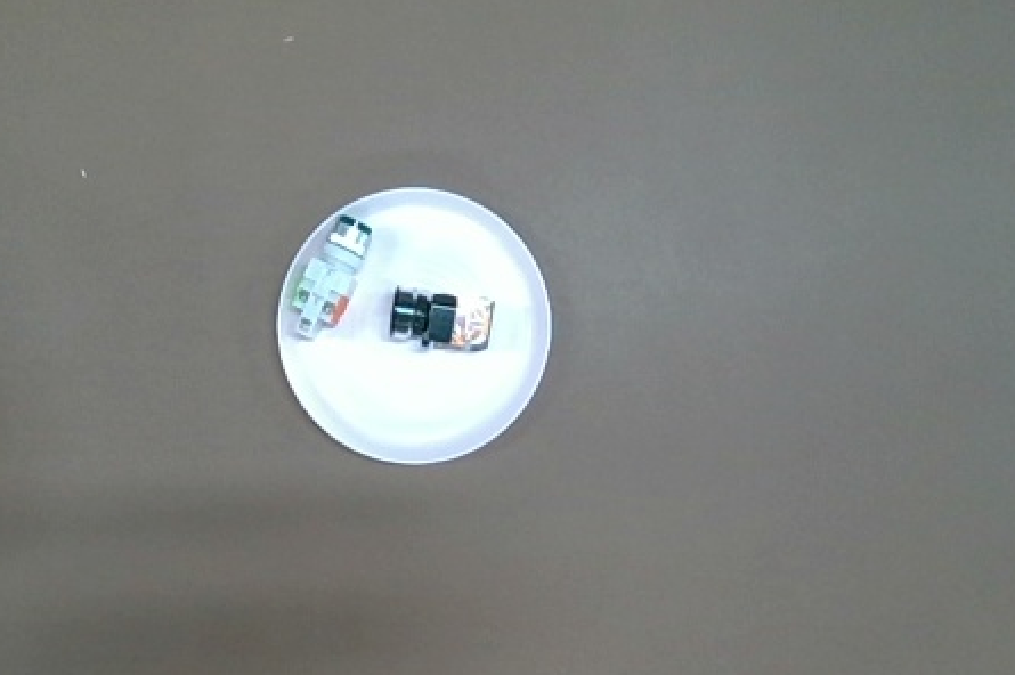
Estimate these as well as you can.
how wide would u say the plate is
=> roughly 18.5cm
How much distance separates the camera from the plate?
=> roughly 61.3cm
